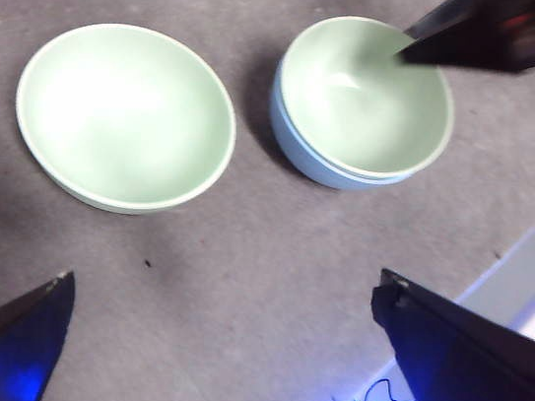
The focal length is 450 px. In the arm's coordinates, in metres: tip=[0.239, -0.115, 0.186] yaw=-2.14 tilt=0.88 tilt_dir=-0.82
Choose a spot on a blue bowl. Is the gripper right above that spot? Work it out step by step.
Blue bowl: at (305, 160)
Going straight down, the gripper lands at: (147, 364)
Gap right in the image ≈ 0.105 m
Gap up in the image ≈ 0.146 m
Image right, in the arm's axes = (cos(yaw), sin(yaw)) = (cos(-2.14), sin(-2.14)) = (-0.539, -0.842)
Image up, in the arm's axes = (-sin(yaw), cos(yaw)) = (0.842, -0.539)
Move = gap right · image right + gap up · image up = 0.105 · (-0.539, -0.842) + 0.146 · (0.842, -0.539) = (0.066, -0.167) m
New position = tip + move = (0.239, -0.115) + (0.066, -0.167) = (0.305, -0.282) m
Distance to move = √(0.066² + (-0.167)²) = 0.180 m
Lined up (within 0.02 m)? 0.180 ≥ 0.02, so no
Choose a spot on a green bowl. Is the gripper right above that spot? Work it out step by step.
Green bowl: at (126, 118)
Going straight down, the gripper lands at: (147, 364)
Gap right in the image ≈ -0.032 m
Gap up in the image ≈ 0.173 m
Image right, in the arm's axes = (cos(yaw), sin(yaw)) = (cos(-2.14), sin(-2.14)) = (-0.539, -0.842)
Image up, in the arm's axes = (-sin(yaw), cos(yaw)) = (0.842, -0.539)
Move = gap right · image right + gap up · image up = -0.032 · (-0.539, -0.842) + 0.173 · (0.842, -0.539) = (0.163, -0.066) m
New position = tip + move = (0.239, -0.115) + (0.163, -0.066) = (0.402, -0.181) m
Distance to move = √(0.163² + (-0.066)²) = 0.176 m
Lined up (within 0.02 m)? 0.176 ≥ 0.02, so no
